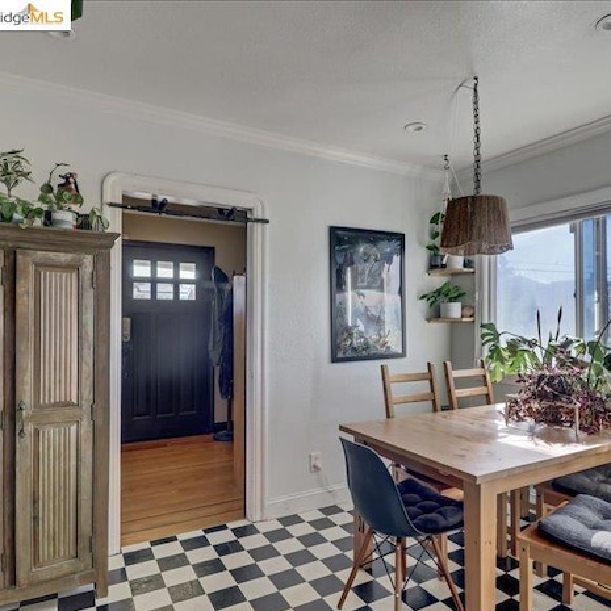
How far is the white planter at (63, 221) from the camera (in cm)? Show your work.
Opposite edges: (50, 219), (76, 219)
Physical span ≈ 11.7 cm
Apparent span = 76 - 50 = 26 px
Focal length ≈ 480 px
Distance = focal length * physical span / apparent span = 480 * 11.7 / 26 = 216.0 cm
